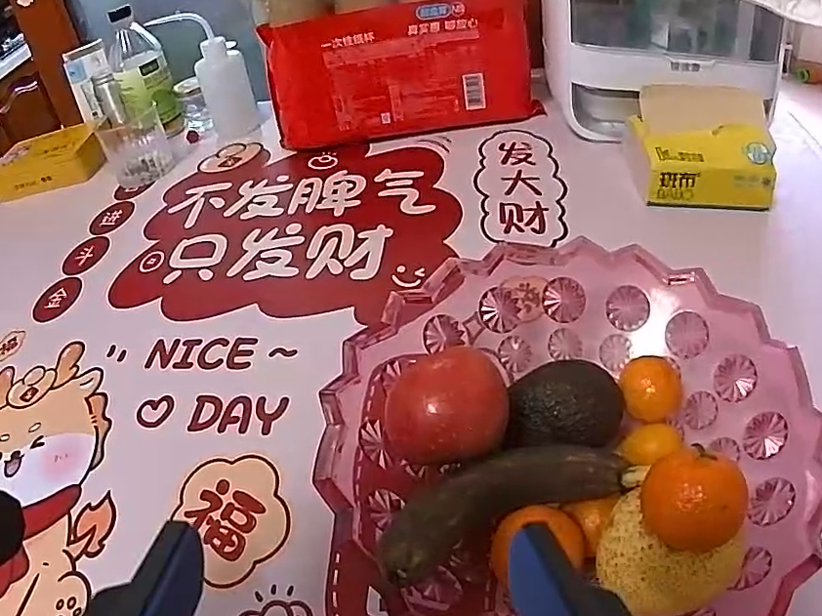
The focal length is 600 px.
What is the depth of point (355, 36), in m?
0.532
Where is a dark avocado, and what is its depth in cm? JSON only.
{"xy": [566, 402], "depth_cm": 30.5}
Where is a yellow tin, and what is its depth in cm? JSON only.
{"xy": [47, 163], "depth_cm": 69.5}
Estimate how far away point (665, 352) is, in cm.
33.8
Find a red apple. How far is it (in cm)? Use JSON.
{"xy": [447, 404], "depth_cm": 28.1}
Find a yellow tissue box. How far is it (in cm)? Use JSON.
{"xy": [706, 158], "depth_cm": 43.9}
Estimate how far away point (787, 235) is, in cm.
43.0
